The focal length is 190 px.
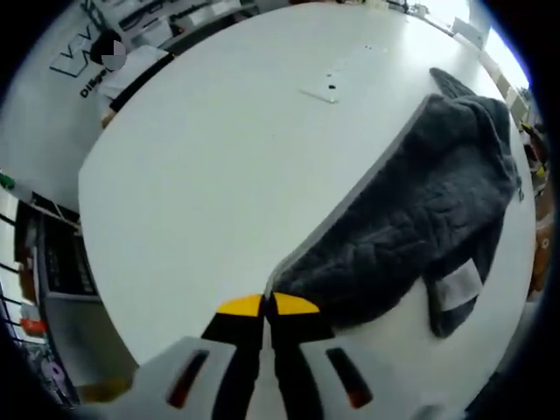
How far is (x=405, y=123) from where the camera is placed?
175 mm

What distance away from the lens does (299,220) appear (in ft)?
0.546

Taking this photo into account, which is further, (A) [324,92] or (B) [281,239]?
(A) [324,92]

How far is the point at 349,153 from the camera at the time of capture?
177 mm

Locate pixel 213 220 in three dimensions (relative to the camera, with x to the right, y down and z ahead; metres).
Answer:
(-0.064, 0.011, 0.183)

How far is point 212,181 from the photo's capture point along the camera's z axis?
0.651 ft

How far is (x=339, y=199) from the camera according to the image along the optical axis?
0.536 feet

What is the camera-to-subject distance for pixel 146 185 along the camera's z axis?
22.3 cm

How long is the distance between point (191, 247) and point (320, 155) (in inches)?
6.60

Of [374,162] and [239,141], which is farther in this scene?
[239,141]

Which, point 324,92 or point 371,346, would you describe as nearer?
point 371,346

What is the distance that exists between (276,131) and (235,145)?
0.167 ft

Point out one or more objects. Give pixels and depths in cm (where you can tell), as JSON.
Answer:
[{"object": "white label", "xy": [458, 287]}, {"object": "dark grey towel", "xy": [420, 210]}, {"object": "white round table", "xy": [219, 157], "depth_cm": 20.7}, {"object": "flat white socket plate", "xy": [328, 87], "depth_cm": 21.5}]

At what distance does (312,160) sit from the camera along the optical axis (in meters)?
0.182

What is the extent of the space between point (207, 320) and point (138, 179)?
235 millimetres

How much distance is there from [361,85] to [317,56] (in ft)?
0.404

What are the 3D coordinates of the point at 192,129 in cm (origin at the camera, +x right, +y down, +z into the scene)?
(-12.3, -12.0, 23.7)

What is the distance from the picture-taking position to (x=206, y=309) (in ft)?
0.508
